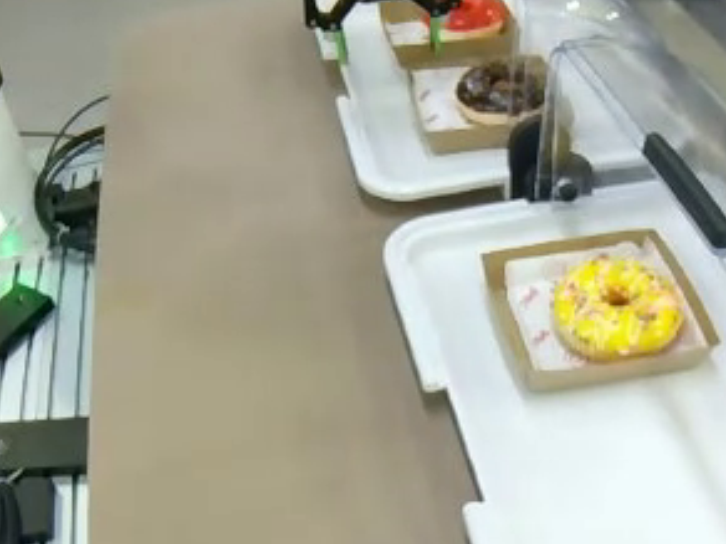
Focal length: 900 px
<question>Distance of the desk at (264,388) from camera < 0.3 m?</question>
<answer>No</answer>
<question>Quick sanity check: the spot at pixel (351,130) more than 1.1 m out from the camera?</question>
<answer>No</answer>
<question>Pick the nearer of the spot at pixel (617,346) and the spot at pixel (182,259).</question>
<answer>The spot at pixel (617,346)</answer>
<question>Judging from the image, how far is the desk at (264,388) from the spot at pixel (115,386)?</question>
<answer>0.119 m</answer>
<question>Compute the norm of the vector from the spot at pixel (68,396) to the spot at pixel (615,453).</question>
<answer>0.547 m</answer>
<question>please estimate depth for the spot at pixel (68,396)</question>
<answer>0.858 m</answer>
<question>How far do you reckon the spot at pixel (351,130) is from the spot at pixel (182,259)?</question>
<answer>0.203 m</answer>
